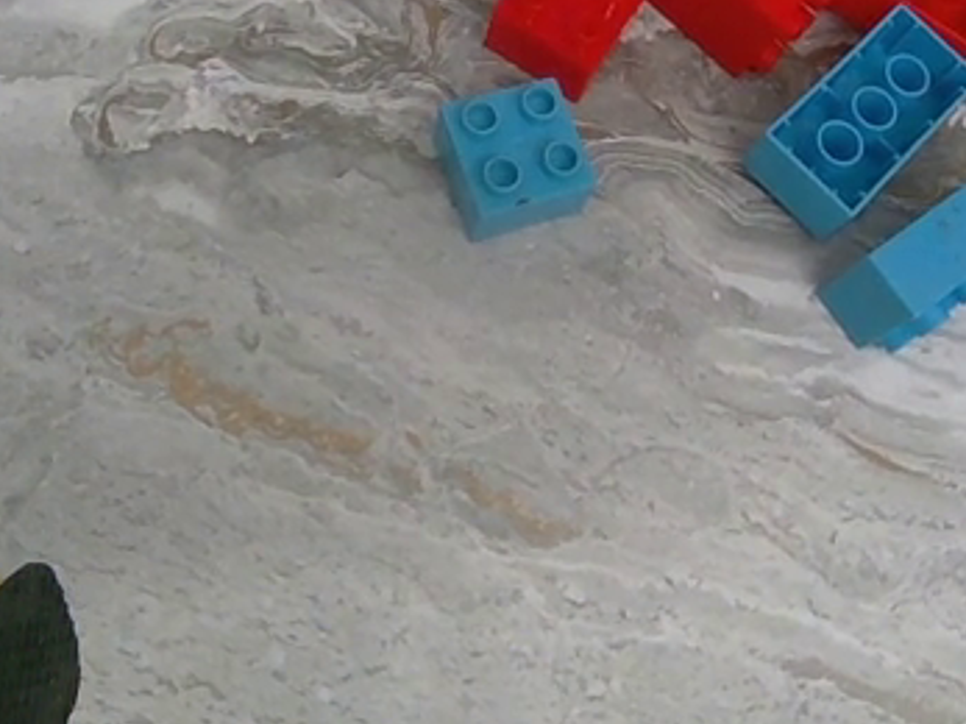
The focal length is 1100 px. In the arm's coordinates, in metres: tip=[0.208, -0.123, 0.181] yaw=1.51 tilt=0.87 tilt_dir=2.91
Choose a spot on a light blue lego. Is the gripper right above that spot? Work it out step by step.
Light blue lego: pixel (883, 101)
Going straight down, the gripper lands at: (392, 676)
Error right in the image ≈ 0.124 m
Error up in the image ≈ 0.146 m
Image right, in the arm's axes = (cos(yaw), sin(yaw)) = (cos(1.51), sin(1.51)) = (0.061, 0.998)
Image up, in the arm's axes = (-sin(yaw), cos(yaw)) = (-0.998, 0.061)
Move = error right · image right + error up · image up = 0.124 · (0.061, 0.998) + 0.146 · (-0.998, 0.061) = (-0.138, 0.133) m
Goal = tip + move = (0.208, -0.123) + (-0.138, 0.133) = (0.070, 0.010) m
Length of the move = √((-0.138)² + 0.133²) = 0.192 m
Lined up (within 0.02 m)? 0.192 ≥ 0.02, so no
